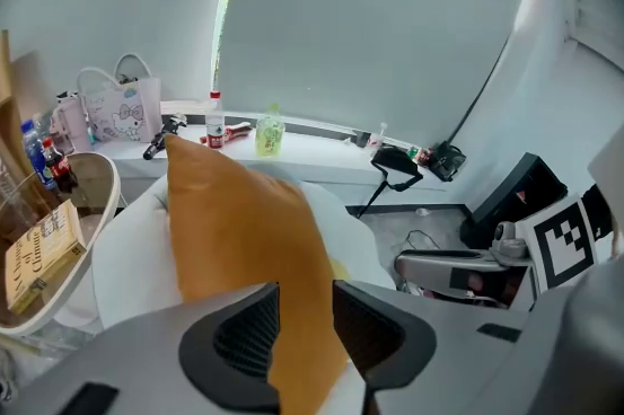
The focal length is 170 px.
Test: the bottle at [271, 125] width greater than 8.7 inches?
Nope.
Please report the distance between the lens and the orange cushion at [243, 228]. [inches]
~9 inches.
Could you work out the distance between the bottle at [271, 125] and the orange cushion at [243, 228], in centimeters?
~46 centimeters.
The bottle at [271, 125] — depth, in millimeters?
~570 millimeters.
